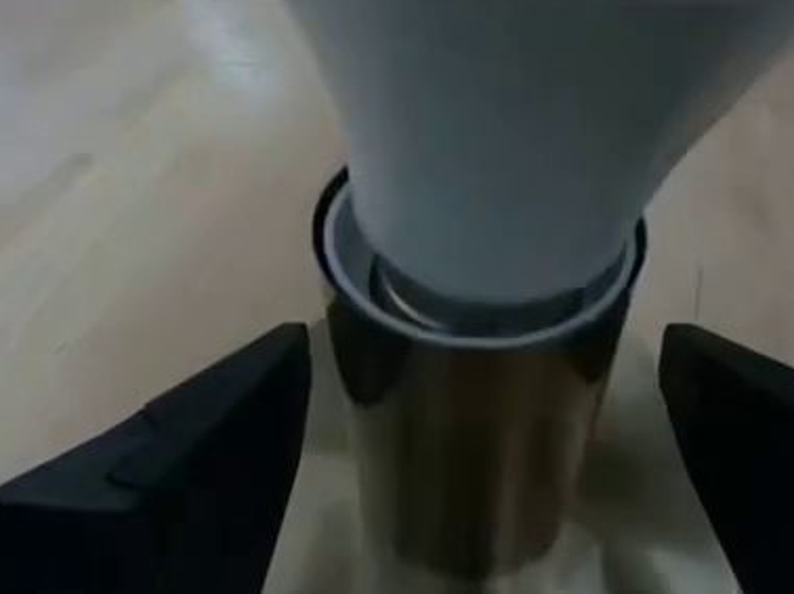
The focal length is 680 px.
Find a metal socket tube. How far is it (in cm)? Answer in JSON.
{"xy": [471, 406], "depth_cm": 9.1}
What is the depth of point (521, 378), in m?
0.087
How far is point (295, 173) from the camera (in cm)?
22.8
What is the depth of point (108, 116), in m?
0.257
